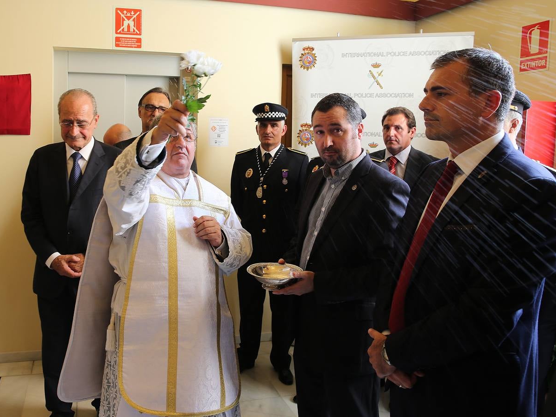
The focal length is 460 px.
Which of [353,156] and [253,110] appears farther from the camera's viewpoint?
[253,110]

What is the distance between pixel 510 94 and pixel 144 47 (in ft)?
10.1

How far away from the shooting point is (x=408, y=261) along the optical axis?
55.3 inches

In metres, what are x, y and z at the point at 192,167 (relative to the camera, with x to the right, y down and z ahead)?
(-0.55, -0.27, 2.96)

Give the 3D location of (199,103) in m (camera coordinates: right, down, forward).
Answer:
(-0.24, -0.33, 1.43)

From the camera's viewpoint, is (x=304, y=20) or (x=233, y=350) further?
(x=304, y=20)

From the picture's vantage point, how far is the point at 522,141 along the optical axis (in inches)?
109

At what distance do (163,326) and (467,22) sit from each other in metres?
3.47

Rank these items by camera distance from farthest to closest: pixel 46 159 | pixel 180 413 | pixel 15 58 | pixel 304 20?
pixel 304 20 > pixel 15 58 > pixel 46 159 > pixel 180 413

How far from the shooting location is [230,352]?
1.94 meters

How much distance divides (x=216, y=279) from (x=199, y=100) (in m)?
0.82

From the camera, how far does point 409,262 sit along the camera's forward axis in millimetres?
1394

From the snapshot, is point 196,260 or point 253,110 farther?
point 253,110

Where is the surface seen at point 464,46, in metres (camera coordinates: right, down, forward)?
(1.48, -1.28, 3.66)

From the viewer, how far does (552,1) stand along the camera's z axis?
3.01m

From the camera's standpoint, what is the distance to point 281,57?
402 cm

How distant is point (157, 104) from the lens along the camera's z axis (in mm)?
3210

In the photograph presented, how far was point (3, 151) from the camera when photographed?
3.45 meters

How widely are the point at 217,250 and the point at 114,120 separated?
246 cm

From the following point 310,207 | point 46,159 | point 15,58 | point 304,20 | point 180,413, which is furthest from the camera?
point 304,20

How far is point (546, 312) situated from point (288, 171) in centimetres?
193

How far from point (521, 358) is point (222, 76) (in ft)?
10.7

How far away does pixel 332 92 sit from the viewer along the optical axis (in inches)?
153
